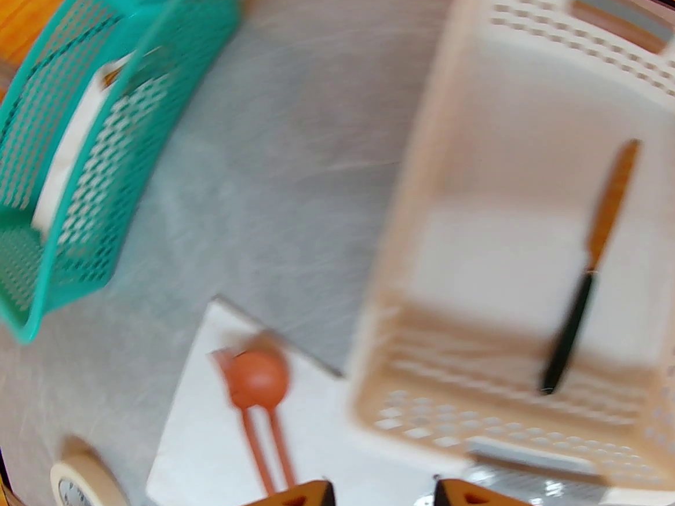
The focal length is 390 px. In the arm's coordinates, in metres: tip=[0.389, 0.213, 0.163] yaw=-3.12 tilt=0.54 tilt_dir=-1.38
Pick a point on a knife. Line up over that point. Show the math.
Knife: at (604, 223)
Going straight down, the gripper lands at: (404, 386)
Offset right in the picture ~ 0.136 m
Offset up in the picture ~ 0.099 m
Picture right, in the arm's axes = (cos(yaw), sin(yaw)) = (cos(-3.12), sin(-3.12)) = (-1.000, -0.022)
Picture up, in the arm's axes = (-sin(yaw), cos(yaw)) = (0.022, -1.000)
Move = offset right * picture right + offset up * picture up = 0.136 * (-1.000, -0.022) + 0.099 * (0.022, -1.000) = (-0.134, -0.102) m
Goal = tip + move = (0.389, 0.213) + (-0.134, -0.102) = (0.255, 0.111) m
Distance to move = sqrt((-0.134)**2 + (-0.102)**2) = 0.168 m
Already lined up (within 0.02 m)? 0.168 >= 0.02, so no
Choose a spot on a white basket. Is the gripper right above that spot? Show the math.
White basket: at (536, 95)
Going straight down, the gripper lands at: (404, 386)
Offset right in the picture ~ 0.099 m
Offset up in the picture ~ 0.195 m
Picture right, in the arm's axes = (cos(yaw), sin(yaw)) = (cos(-3.12), sin(-3.12)) = (-1.000, -0.022)
Picture up, in the arm's axes = (-sin(yaw), cos(yaw)) = (0.022, -1.000)
Move = offset right * picture right + offset up * picture up = 0.099 * (-1.000, -0.022) + 0.195 * (0.022, -1.000) = (-0.095, -0.197) m
Goal = tip + move = (0.389, 0.213) + (-0.095, -0.197) = (0.294, 0.016) m
Distance to move = sqrt((-0.095)**2 + (-0.197)**2) = 0.219 m
Lined up (within 0.02 m)? 0.219 >= 0.02, so no
